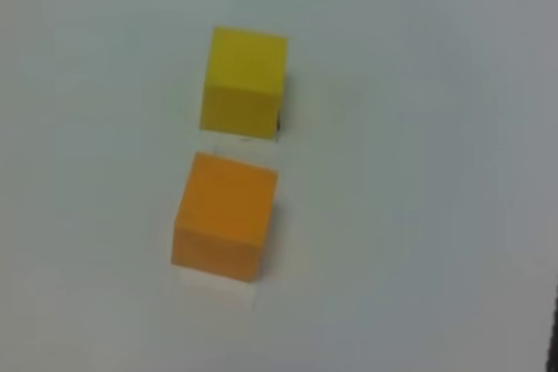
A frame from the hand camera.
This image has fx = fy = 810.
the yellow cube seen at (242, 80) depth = 41.1 cm
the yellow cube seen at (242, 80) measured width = 4.1 cm
